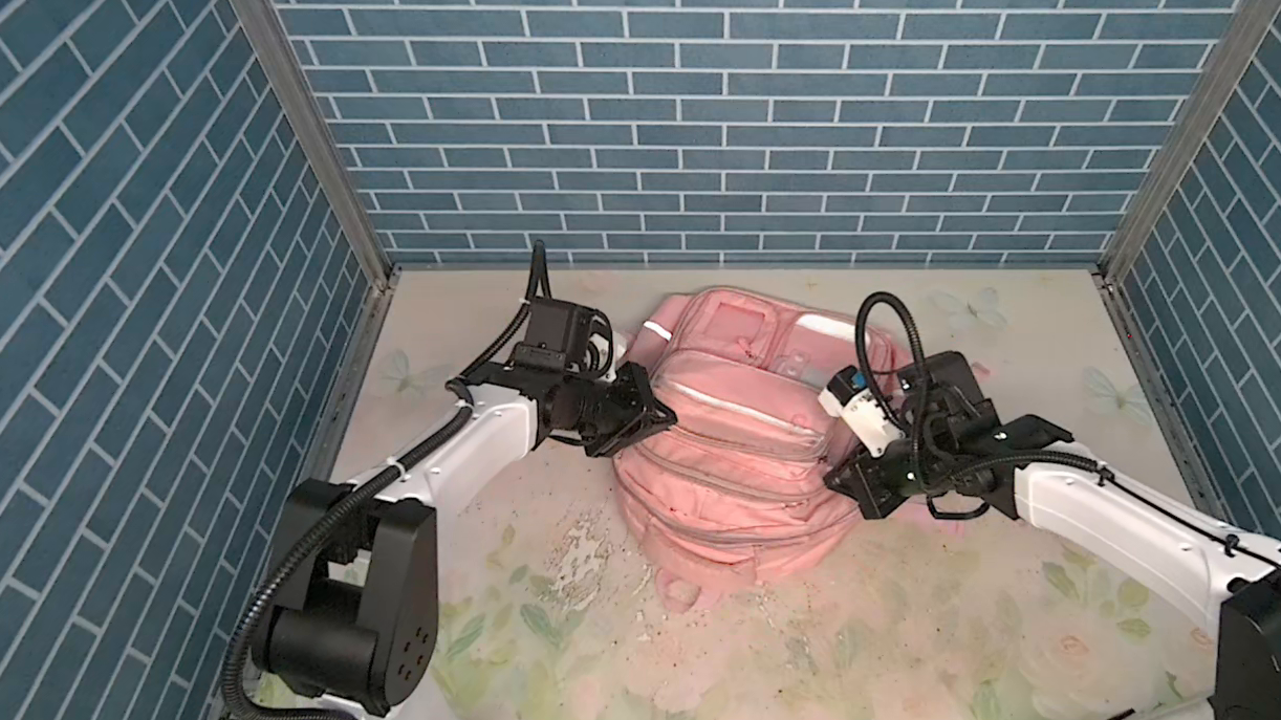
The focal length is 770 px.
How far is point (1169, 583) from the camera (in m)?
0.51
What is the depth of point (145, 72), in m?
0.77
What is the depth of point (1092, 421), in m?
1.07
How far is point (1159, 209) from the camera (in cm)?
116.0
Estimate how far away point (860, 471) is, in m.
0.76
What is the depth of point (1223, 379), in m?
1.02
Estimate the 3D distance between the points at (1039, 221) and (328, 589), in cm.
109.8
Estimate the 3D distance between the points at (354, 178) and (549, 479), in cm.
53.5
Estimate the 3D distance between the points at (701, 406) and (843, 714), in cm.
36.6
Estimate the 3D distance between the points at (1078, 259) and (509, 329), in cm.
96.4
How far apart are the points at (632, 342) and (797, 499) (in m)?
0.35
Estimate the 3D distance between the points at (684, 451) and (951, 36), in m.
0.61
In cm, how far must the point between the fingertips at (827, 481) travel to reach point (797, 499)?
4.1
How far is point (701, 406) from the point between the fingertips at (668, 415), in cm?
4.1
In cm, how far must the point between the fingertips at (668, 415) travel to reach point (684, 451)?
4.7
